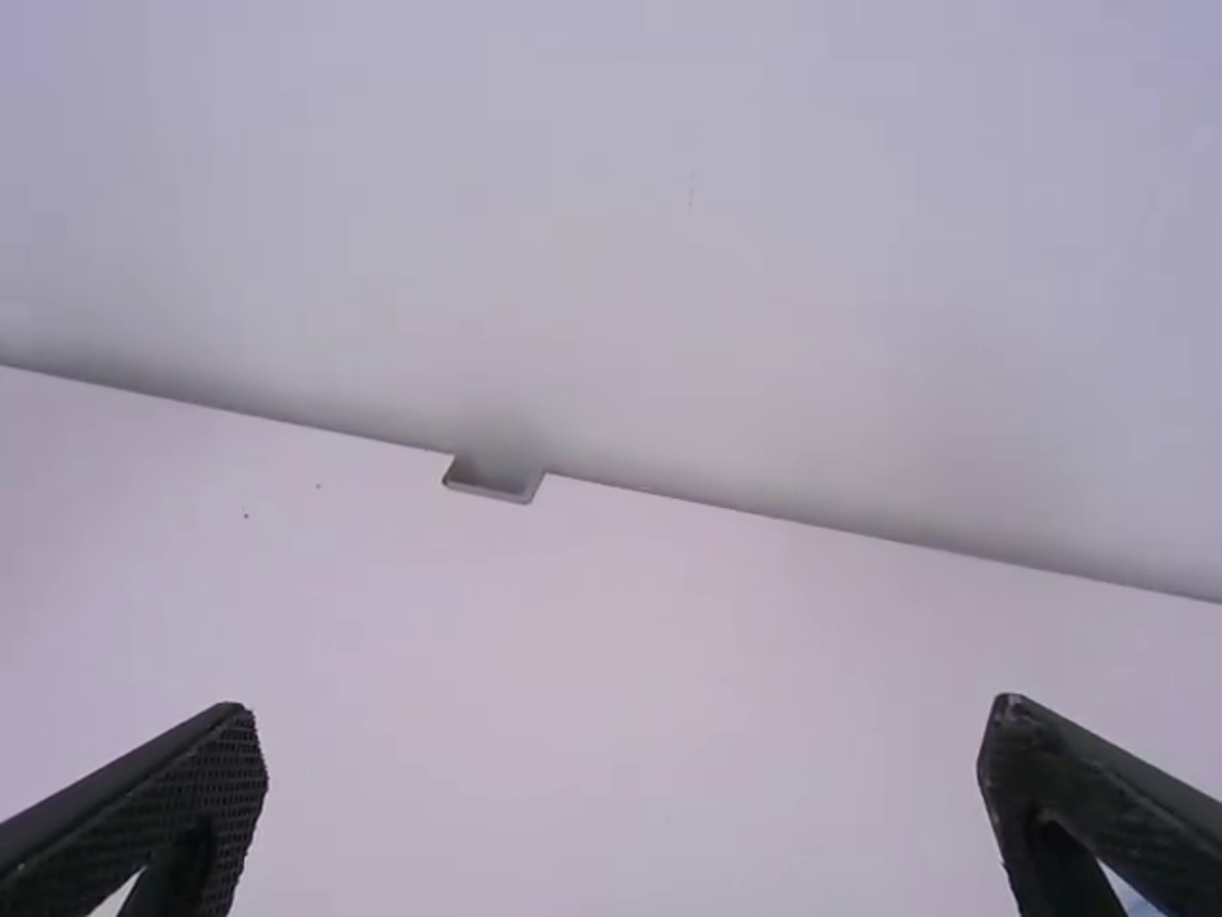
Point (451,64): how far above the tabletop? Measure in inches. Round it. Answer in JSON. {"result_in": 10}
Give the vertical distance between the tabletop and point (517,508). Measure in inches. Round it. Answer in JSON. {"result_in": 0}
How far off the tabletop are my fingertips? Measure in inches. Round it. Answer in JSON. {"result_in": 11}
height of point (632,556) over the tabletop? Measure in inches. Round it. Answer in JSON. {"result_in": 0}
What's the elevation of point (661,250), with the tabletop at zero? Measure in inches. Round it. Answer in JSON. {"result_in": 6}
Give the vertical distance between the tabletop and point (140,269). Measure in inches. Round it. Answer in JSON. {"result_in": 4}
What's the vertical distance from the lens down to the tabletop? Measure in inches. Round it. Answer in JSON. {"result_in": 14}
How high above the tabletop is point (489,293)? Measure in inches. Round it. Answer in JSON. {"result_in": 5}
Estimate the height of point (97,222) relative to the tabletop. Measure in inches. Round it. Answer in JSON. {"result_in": 5}
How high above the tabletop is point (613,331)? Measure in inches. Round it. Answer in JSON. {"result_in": 4}
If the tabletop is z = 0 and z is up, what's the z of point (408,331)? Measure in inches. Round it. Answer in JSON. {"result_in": 3}
